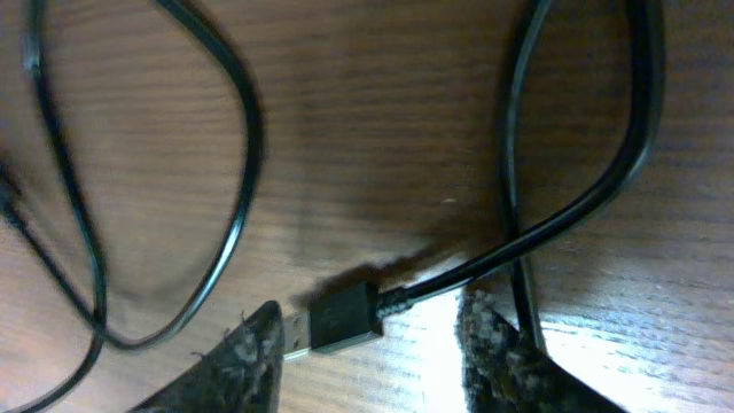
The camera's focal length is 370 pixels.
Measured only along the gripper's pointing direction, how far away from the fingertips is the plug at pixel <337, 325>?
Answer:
about 0.006 meters
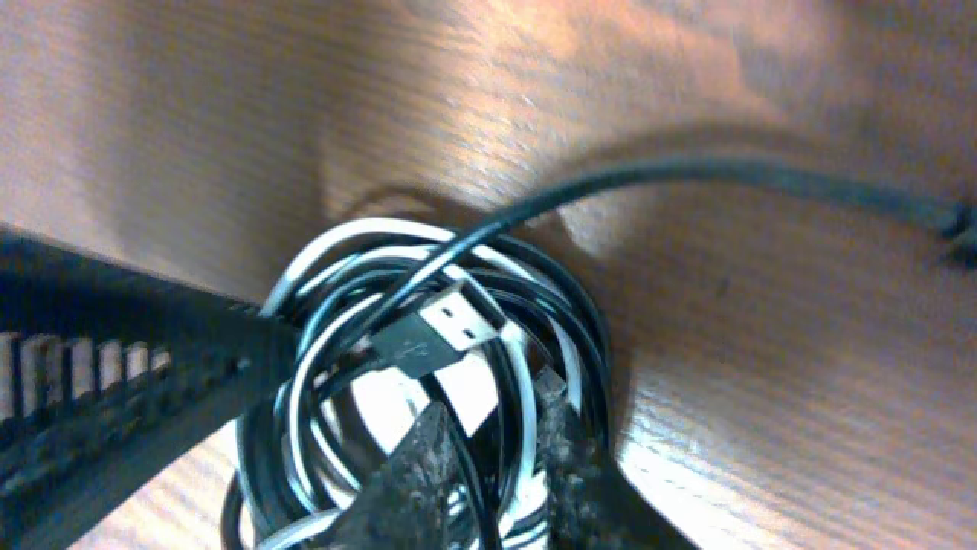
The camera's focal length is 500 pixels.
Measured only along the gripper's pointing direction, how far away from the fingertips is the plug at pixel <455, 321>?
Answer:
about 0.022 meters
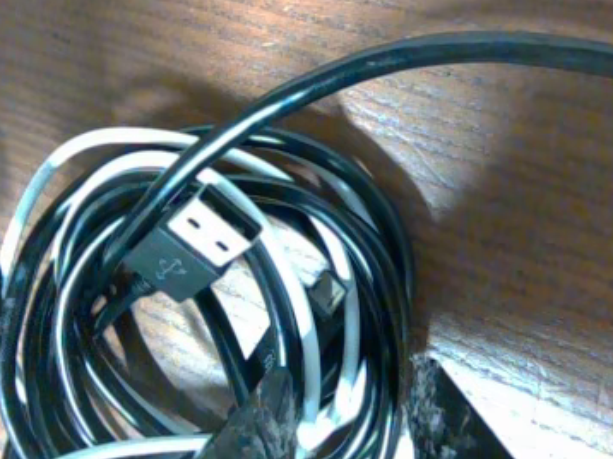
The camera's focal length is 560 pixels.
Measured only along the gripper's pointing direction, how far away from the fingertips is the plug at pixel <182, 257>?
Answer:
about 0.020 meters
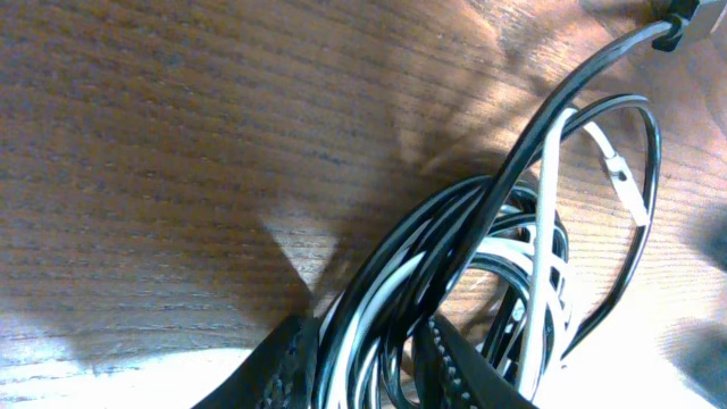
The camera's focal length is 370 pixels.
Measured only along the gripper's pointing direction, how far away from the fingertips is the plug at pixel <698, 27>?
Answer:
about 0.065 meters
